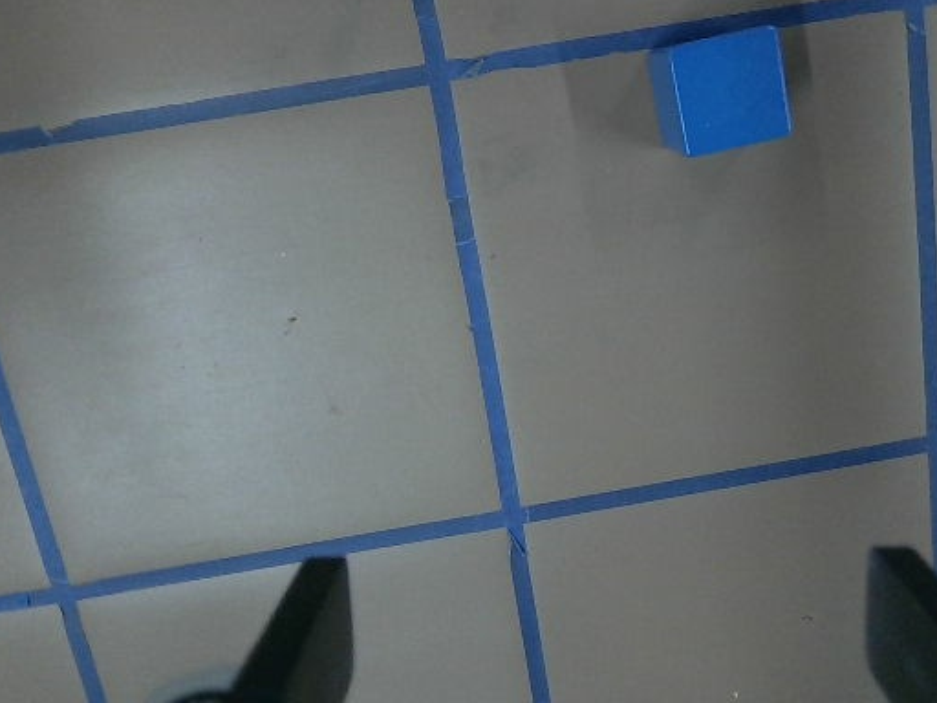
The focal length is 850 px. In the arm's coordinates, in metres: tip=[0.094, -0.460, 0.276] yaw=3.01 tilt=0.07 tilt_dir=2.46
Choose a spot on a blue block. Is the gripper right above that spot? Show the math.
Blue block: pixel (721, 97)
Where the gripper would land: (530, 295)
Offset right in the image ~ 0.084 m
Offset up in the image ~ 0.097 m
Image right, in the arm's axes = (cos(yaw), sin(yaw)) = (cos(3.01), sin(3.01)) = (-0.991, 0.131)
Image up, in the arm's axes = (-sin(yaw), cos(yaw)) = (-0.131, -0.991)
Move = offset right * image right + offset up * image up = 0.084 * (-0.991, 0.131) + 0.097 * (-0.131, -0.991) = (-0.096, -0.085) m
Target = tip + move = (0.094, -0.460) + (-0.096, -0.085) = (-0.002, -0.545) m
Length of the move = sqrt((-0.096)**2 + (-0.085)**2) = 0.128 m
Lined up (within 0.02 m)? 0.128 >= 0.02, so no
